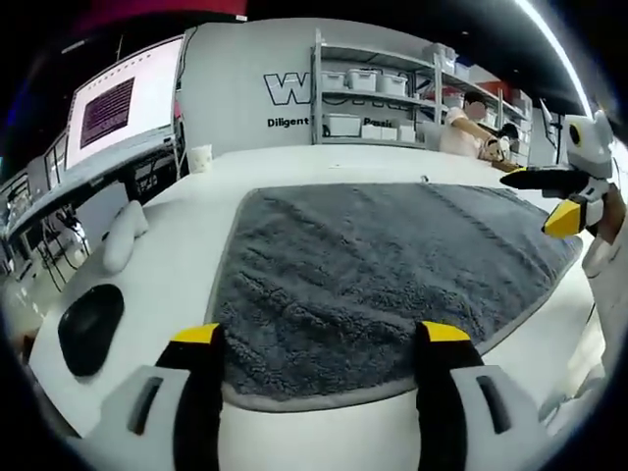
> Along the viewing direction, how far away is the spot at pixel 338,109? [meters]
1.96 meters
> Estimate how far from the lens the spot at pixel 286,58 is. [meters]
1.68 meters
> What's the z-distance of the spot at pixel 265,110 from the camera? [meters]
1.99 meters
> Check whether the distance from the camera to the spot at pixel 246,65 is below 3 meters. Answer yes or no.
yes
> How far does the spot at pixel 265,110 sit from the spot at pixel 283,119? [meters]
0.24 meters
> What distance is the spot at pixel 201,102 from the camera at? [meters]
1.80 meters
